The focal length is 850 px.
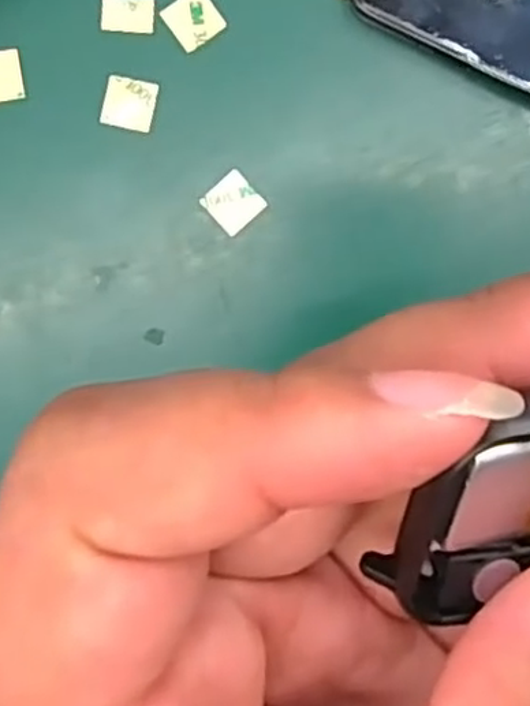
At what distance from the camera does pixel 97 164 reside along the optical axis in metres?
0.271

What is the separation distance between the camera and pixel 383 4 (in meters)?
0.248

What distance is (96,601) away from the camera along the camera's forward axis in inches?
3.60

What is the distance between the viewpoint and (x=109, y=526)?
0.091 meters

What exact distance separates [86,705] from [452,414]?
4.8 cm

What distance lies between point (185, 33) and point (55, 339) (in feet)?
0.343

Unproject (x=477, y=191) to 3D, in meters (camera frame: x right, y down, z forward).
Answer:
(0.069, -0.052, 0.266)

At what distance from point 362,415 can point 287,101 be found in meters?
0.196

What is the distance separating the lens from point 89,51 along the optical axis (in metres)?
0.266

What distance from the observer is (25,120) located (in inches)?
10.70

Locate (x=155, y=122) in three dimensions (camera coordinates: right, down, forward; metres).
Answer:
(-0.034, -0.073, 0.268)

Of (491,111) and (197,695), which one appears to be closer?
(197,695)

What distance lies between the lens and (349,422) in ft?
0.289

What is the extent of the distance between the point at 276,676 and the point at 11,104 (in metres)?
0.205

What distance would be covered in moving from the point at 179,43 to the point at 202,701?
0.210m

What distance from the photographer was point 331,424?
8.8 centimetres

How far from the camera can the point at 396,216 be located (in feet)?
0.884

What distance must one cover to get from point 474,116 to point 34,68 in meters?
0.139

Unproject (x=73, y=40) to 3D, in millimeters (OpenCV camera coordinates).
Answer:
(-59, -97, 265)

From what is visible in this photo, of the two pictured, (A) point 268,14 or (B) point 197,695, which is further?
(A) point 268,14
